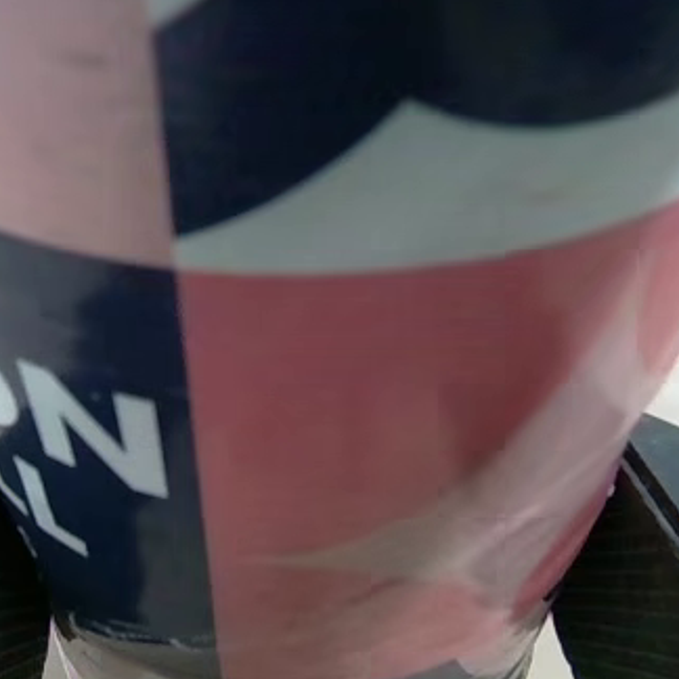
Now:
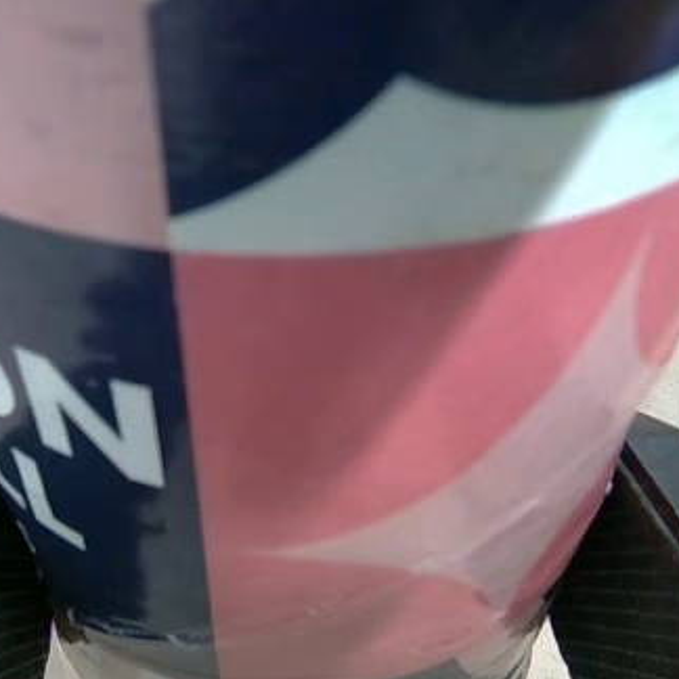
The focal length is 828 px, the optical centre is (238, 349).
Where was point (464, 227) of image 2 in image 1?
moved
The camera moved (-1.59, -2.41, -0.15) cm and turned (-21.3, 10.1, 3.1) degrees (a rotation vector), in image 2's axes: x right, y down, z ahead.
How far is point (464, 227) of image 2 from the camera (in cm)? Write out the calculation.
In image 1: it moved, so can't triangulate
Depth by eye ≈ 4.9 cm
